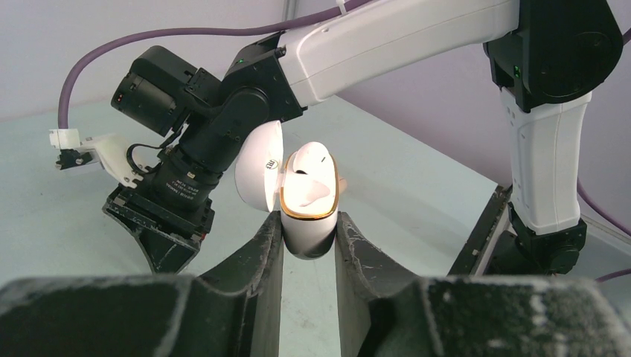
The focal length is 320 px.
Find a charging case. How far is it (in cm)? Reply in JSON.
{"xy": [268, 180], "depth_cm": 11.8}
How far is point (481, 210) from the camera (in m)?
0.625
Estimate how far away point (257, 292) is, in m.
0.065
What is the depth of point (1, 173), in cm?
45.1
